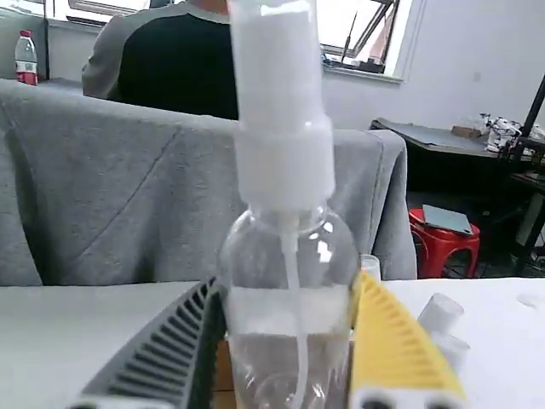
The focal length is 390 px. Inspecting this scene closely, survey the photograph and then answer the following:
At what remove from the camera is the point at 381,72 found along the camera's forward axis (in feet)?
8.71

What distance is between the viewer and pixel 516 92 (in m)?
2.78

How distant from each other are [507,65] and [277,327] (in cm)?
325.9

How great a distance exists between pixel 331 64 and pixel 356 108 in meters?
0.34

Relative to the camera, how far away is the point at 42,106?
38.0cm

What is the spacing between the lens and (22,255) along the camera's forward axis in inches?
16.41

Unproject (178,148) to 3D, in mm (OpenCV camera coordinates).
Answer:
(-94, -57, 417)

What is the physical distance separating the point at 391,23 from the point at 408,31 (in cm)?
12.1

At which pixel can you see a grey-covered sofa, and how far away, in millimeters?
[103,196], 416 millimeters

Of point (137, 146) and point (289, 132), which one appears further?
point (137, 146)

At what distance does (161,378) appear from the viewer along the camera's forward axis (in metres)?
0.08

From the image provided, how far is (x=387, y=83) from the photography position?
2654 mm

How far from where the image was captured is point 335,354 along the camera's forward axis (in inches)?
3.82

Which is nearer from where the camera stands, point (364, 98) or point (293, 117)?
point (293, 117)

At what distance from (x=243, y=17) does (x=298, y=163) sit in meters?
0.03

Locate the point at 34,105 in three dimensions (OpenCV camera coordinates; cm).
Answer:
(-22.5, -9.4, 37.9)

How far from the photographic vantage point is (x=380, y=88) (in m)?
2.66
